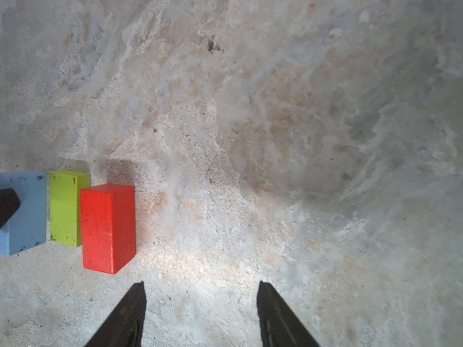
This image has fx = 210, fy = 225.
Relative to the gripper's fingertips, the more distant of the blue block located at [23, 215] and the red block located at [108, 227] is the blue block.
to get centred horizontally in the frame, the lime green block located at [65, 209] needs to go right.
